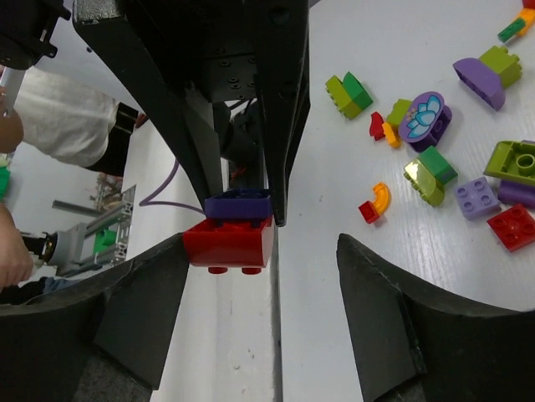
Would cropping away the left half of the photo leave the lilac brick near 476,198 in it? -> yes
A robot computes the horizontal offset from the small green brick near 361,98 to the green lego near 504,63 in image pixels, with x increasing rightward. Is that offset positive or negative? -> positive
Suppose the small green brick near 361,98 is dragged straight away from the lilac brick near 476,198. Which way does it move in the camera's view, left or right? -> left
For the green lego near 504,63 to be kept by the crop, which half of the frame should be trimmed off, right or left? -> left
